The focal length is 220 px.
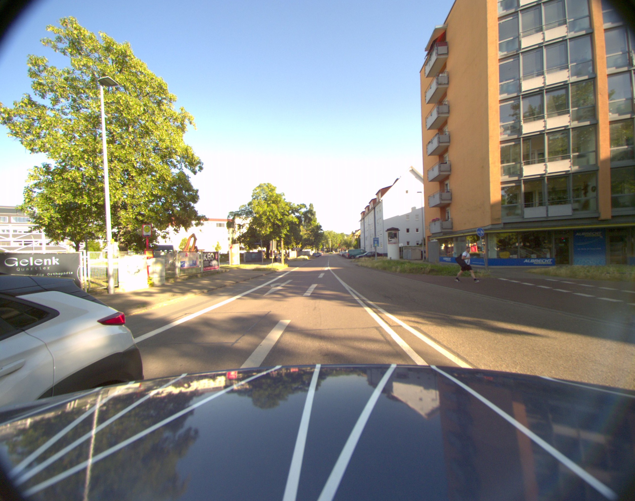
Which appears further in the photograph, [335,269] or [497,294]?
[335,269]

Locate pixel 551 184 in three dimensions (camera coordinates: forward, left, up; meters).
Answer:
(15.09, -15.72, 4.63)

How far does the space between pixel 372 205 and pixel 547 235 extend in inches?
1823

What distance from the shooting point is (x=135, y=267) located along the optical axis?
10.1 meters

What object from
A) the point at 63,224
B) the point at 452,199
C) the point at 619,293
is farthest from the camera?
the point at 452,199

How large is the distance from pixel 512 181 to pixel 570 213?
3628 millimetres

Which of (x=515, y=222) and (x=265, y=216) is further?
(x=265, y=216)

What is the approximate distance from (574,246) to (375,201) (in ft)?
150

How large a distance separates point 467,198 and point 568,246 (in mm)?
7018

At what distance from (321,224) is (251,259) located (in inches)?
1245

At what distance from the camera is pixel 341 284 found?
11.3 m

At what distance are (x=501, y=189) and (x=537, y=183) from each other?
198cm

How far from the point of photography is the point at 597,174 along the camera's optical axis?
13.3 metres

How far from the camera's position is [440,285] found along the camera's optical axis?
10663mm

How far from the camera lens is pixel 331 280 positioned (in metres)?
13.2

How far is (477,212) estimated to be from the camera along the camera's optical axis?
17565 millimetres

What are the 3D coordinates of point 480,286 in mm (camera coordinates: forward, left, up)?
(10039, -7281, -1502)

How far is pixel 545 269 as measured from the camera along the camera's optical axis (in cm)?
1332

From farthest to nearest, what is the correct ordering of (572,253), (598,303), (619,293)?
(572,253)
(619,293)
(598,303)

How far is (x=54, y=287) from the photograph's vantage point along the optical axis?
7688 mm

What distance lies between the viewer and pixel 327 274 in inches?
667

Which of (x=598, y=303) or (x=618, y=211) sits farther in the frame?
(x=618, y=211)

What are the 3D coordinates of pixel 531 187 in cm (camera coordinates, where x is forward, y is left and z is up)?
(1552, -1481, 456)
